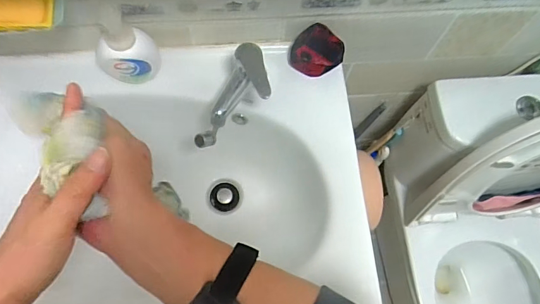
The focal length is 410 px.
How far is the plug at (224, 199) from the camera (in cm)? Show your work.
Edges: (209, 197), (240, 197)
Physical size ≈ 6.2 cm
Size in pixels = 240 - 209 = 31 px
Distance from the camera = focal length · physical size / size in pixels = 410 · 6.2 / 31 = 82.0 cm
